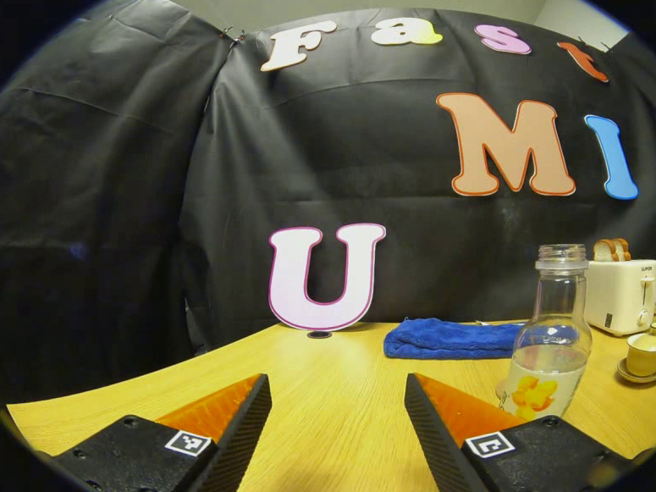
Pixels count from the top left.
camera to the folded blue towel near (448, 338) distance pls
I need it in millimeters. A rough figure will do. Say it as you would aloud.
Four hundred two millimetres
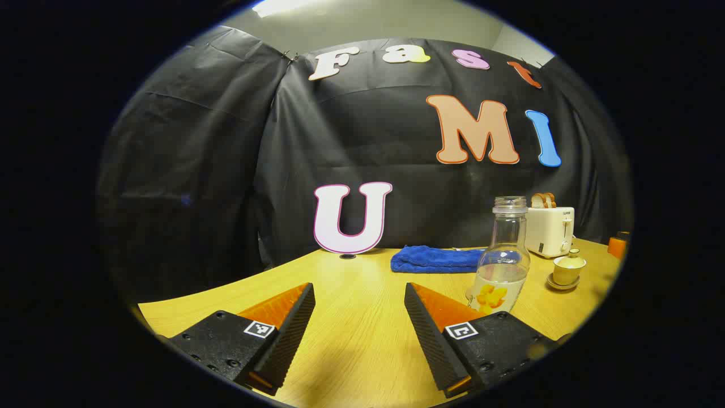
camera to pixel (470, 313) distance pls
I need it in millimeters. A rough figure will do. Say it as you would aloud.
Seventy-six millimetres
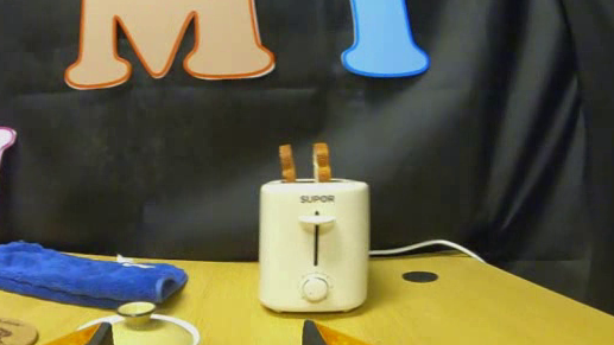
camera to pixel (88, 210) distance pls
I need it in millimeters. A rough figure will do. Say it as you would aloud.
Six hundred forty millimetres
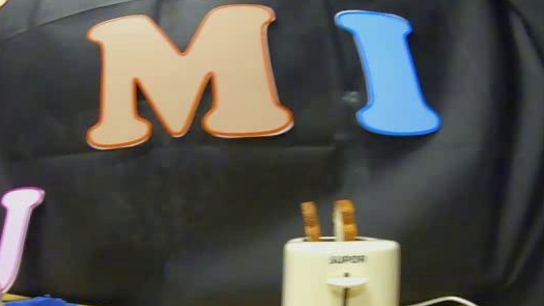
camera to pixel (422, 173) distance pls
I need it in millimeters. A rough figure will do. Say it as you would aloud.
Five hundred eighty-one millimetres
